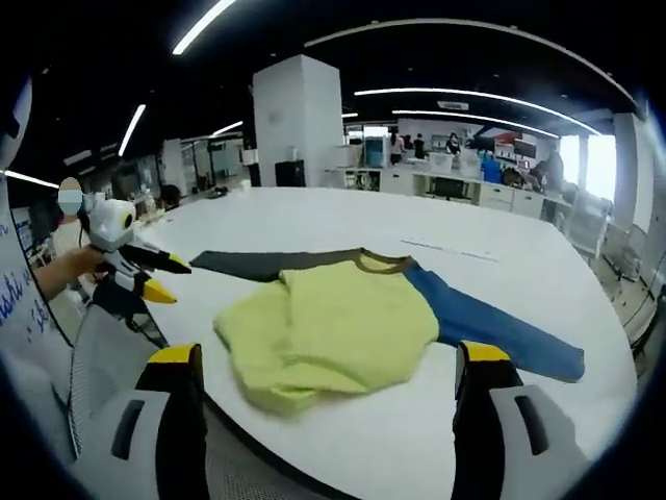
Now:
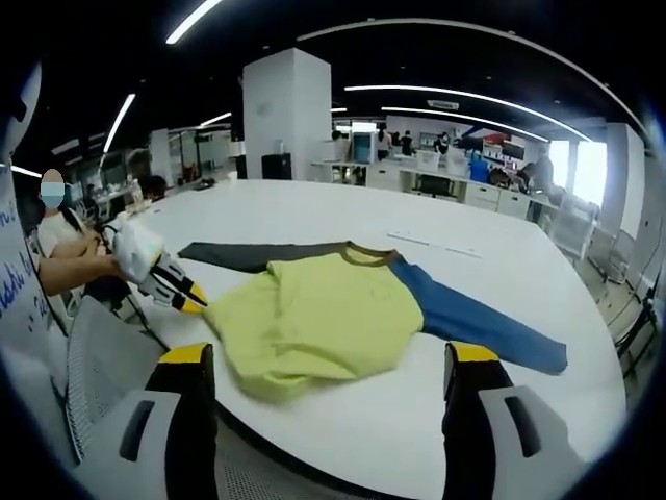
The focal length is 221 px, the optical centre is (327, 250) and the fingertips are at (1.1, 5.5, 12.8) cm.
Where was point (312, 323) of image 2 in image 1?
[323, 333]
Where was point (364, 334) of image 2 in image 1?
[377, 345]
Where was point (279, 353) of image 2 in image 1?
[287, 365]
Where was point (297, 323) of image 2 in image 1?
[307, 333]
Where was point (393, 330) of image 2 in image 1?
[407, 340]
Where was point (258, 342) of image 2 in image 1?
[266, 353]
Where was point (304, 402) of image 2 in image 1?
[313, 416]
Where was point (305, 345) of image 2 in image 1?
[314, 356]
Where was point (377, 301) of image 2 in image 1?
[390, 309]
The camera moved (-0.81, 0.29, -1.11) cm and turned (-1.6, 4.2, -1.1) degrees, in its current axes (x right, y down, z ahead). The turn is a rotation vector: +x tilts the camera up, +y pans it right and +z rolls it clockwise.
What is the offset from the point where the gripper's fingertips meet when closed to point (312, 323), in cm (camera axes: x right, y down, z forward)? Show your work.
In image 1: (323, 333)
Lens distortion: small
Corrected for the turn = (323, 333) rotated by (1.6, -4.2, 1.1) degrees = (305, 326)
Disparity in x = 305 − 312 = -7 px, too small to triangulate
Estimated depth ≈ 30.3 cm
Right of the camera ≈ -2.1 cm
Down from the camera ≈ 10.4 cm
Offset = (right, down, depth) − fingertips = (-2.1, 10.4, 30.3) − (1.1, 5.5, 12.8) = (-3.2, 4.9, 17.5) cm
Between the fingers? no
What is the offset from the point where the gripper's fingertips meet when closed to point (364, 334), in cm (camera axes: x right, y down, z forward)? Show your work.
In image 1: (377, 345)
Lens distortion: small
Corrected for the turn = (377, 345) rotated by (1.6, -4.2, 1.1) degrees = (358, 337)
Disparity in x = 358 − 364 = -6 px, too small to triangulate
Estimated depth ≈ 28.6 cm
Right of the camera ≈ 5.1 cm
Down from the camera ≈ 11.5 cm
Offset = (right, down, depth) − fingertips = (5.1, 11.5, 28.6) − (1.1, 5.5, 12.8) = (4.0, 6.0, 15.8) cm
Between the fingers? no
